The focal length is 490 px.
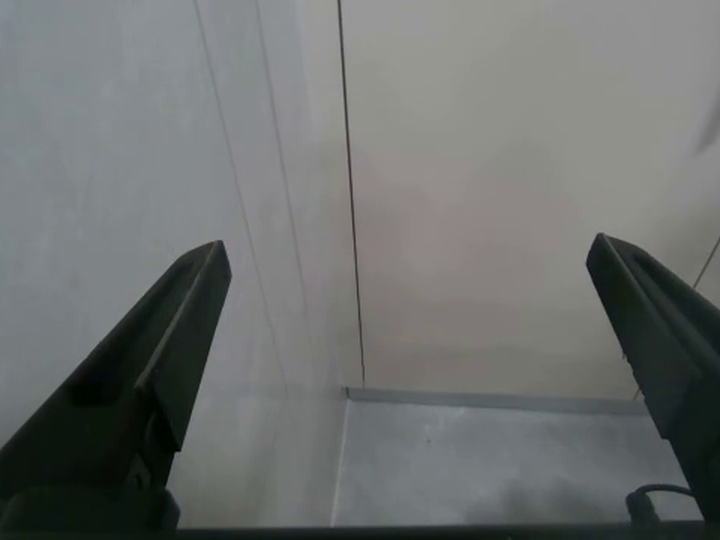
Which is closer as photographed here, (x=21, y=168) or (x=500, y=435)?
(x=21, y=168)

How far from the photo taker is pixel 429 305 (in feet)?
2.006

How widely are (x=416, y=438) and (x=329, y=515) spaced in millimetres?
180

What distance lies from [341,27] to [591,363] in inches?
21.14

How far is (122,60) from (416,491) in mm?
710

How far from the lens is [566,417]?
0.787 metres

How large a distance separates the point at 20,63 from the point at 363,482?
2.375 feet

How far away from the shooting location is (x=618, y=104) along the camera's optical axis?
0.424 meters

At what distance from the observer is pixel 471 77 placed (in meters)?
0.419

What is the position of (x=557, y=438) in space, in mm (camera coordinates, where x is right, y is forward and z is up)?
(318, 768, -272)

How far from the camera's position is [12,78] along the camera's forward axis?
13.1 cm

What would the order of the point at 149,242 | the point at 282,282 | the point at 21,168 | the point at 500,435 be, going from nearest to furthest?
the point at 21,168 → the point at 149,242 → the point at 282,282 → the point at 500,435

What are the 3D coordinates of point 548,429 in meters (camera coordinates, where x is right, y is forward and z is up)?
(0.308, 0.781, -0.261)

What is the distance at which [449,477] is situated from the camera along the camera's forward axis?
29.05 inches

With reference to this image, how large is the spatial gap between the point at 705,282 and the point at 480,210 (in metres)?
0.287

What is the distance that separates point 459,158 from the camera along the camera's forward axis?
0.471 m

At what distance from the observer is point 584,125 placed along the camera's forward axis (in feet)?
1.440

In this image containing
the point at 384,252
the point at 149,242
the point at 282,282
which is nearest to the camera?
the point at 149,242

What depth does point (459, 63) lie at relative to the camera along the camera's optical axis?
0.412 m

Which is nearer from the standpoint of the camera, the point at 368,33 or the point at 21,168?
the point at 21,168

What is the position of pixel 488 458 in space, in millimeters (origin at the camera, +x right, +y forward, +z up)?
(202, 753, -295)

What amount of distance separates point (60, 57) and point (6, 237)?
0.055 m

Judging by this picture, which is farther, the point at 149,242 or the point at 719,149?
the point at 719,149
